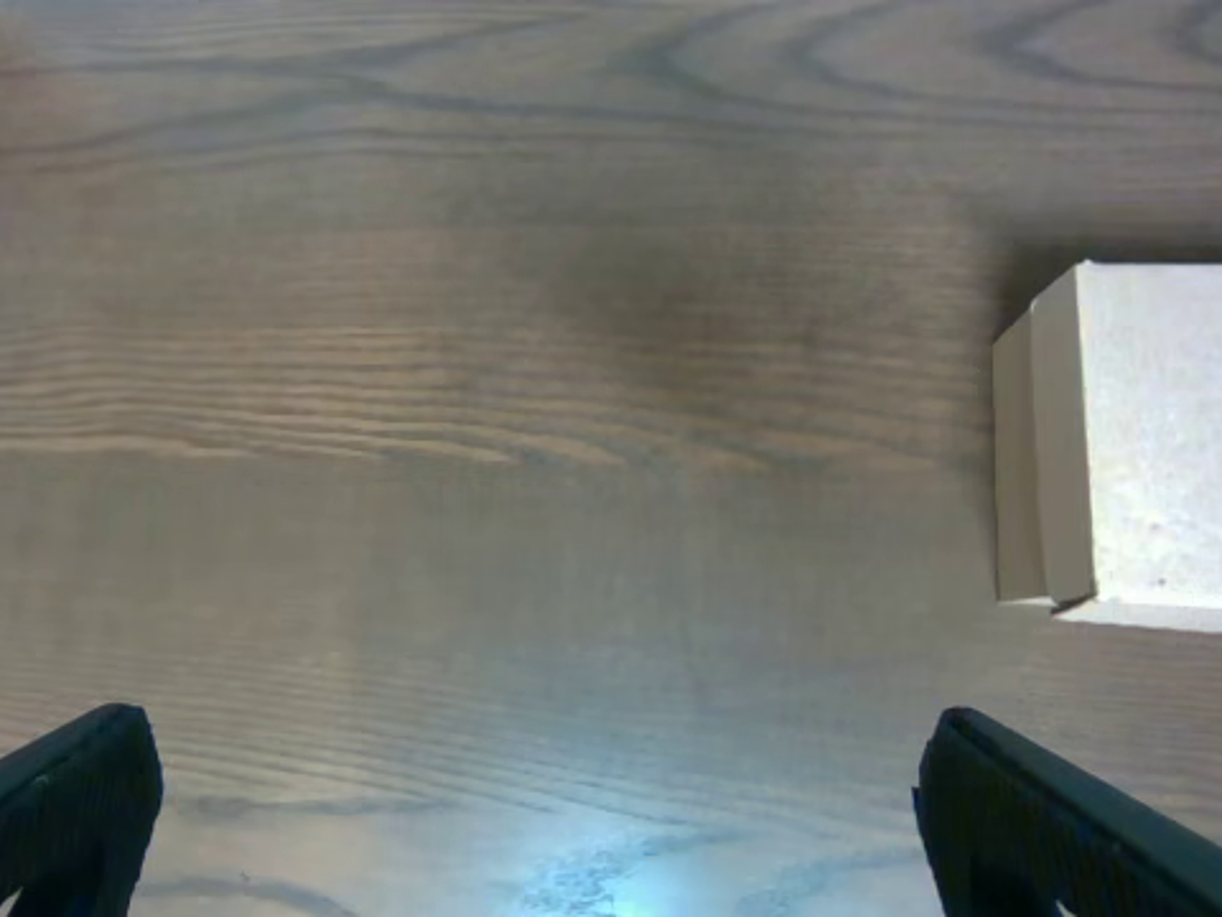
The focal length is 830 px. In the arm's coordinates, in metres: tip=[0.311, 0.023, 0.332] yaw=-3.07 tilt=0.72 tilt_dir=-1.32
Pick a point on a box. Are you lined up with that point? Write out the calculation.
Box: at (1167, 360)
Spot straight below the gripper: (633, 688)
Gap right in the image ≈ 0.214 m
Gap up in the image ≈ 0.126 m
Image right, in the arm's axes = (cos(yaw), sin(yaw)) = (cos(-3.07), sin(-3.07)) = (-0.997, -0.072)
Image up, in the arm's axes = (-sin(yaw), cos(yaw)) = (0.072, -0.997)
Move = gap right · image right + gap up · image up = 0.214 · (-0.997, -0.072) + 0.126 · (0.072, -0.997) = (-0.204, -0.141) m
Goal = tip + move = (0.311, 0.023) + (-0.204, -0.141) = (0.107, -0.118) m
Length of the move = √((-0.204)² + (-0.141)²) = 0.248 m
Lined up (within 0.02 m)? 0.248 ≥ 0.02, so no
